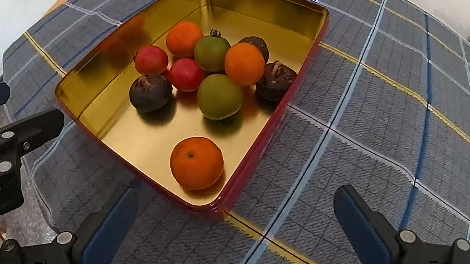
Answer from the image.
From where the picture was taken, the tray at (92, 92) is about 20.7 centimeters away.
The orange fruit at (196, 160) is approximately 3.7 centimeters in width.
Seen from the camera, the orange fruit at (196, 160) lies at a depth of 15.0 centimeters.
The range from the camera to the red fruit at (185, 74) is 19.9 centimeters.
